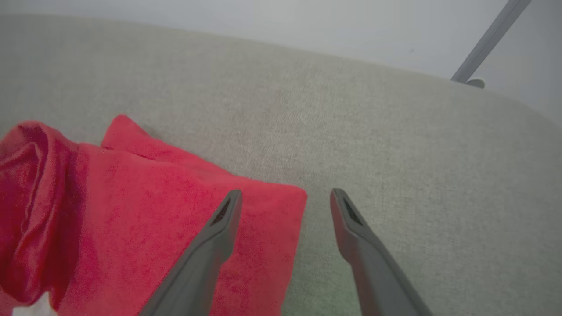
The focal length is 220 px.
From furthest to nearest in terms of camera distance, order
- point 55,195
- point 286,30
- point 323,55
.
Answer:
1. point 286,30
2. point 323,55
3. point 55,195

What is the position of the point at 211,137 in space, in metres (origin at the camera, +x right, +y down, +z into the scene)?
(-0.068, -0.020, 0.217)

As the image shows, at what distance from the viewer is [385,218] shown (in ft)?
0.61

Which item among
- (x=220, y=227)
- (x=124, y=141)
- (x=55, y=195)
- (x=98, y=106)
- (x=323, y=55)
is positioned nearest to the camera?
(x=220, y=227)

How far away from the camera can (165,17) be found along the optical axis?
49.1 cm

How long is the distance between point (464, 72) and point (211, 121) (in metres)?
0.53

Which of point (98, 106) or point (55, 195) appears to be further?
point (98, 106)

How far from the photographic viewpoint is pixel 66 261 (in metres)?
0.13

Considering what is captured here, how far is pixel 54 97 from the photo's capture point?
0.800 ft

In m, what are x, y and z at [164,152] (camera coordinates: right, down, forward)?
(-0.094, -0.004, 0.176)

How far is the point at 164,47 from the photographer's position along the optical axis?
0.31 metres

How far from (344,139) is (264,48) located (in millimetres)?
185

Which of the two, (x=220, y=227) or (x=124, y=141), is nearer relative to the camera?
(x=220, y=227)

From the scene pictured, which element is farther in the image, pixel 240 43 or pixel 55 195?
pixel 240 43

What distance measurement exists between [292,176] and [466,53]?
0.47 metres

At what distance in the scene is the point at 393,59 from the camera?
0.46 m

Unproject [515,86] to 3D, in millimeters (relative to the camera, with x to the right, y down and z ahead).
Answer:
(509, -153, 443)

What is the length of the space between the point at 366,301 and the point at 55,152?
0.19 m

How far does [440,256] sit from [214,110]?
0.815ft

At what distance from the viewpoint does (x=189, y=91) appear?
251 mm

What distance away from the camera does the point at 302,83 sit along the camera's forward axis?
27.2cm

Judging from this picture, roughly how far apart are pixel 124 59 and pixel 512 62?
0.68 metres

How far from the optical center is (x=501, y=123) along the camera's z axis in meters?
0.27
